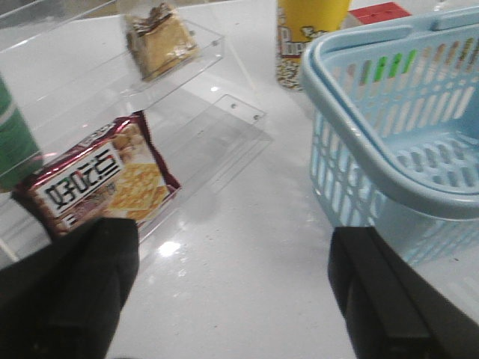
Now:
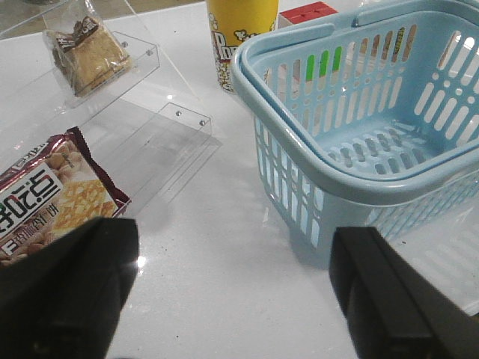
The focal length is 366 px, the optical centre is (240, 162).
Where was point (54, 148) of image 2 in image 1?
[119, 129]
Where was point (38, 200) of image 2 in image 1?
[100, 177]
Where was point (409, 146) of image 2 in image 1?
[472, 160]
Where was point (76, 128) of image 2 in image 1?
[141, 112]
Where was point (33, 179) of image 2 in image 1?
[97, 158]
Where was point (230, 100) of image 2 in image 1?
[285, 97]
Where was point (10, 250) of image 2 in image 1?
[69, 223]
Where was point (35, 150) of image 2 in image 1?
[102, 130]
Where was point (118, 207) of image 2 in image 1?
[169, 193]
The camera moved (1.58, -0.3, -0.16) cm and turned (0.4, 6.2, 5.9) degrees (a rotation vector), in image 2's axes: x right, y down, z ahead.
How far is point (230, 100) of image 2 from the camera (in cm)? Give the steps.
Match in image 1: (285, 97)
Lens distortion: small
With the camera's turn undone = (285, 97) rotated by (-0.4, -6.2, -5.9) degrees = (238, 98)
Shift in x = 238 − 230 = 8 px, too small to triangulate
Depth ≈ 61.8 cm
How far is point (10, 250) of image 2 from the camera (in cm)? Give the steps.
Match in image 1: (69, 223)
Lens distortion: small
With the camera's turn undone = (69, 223) rotated by (-0.4, -6.2, -5.9) degrees = (26, 250)
Shift in x = 26 − 10 = 16 px
Pixels from centre = 26 − 240 = -214 px
Depth = (focal length × move right − pixels from centre × move ahead) / shift = (366 × 1.58 − (-214) × (-0.16)) / 16 = (578.28 − 34.24) / 16 = 544.04 / 16 = 34.0 cm
